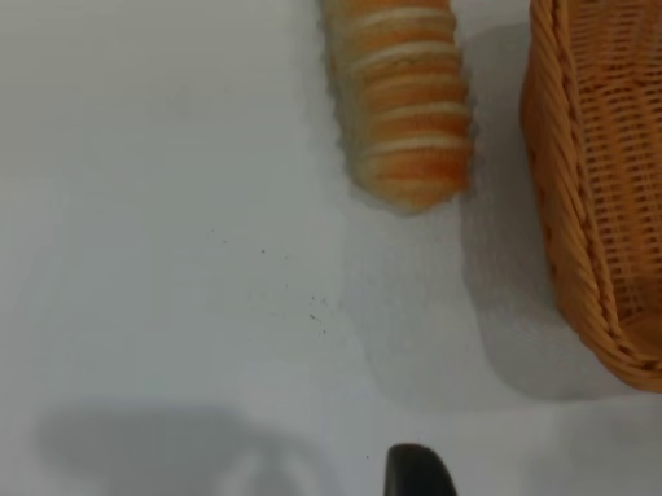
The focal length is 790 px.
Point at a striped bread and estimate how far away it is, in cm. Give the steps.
Location: (395, 55)
Edge pixels: (338, 109), (466, 94)
Size in pixels = √((466 - 338)² + (109 - 94)²) = 129 px
True size ≈ 6.4 cm
Depth = focal length · true size / size in pixels = 790 · 6.4 / 129 = 39.2 cm
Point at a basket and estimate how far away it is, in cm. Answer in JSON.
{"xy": [591, 102], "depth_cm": 42.6}
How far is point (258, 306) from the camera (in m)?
0.40
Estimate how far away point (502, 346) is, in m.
0.42
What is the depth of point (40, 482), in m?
0.38
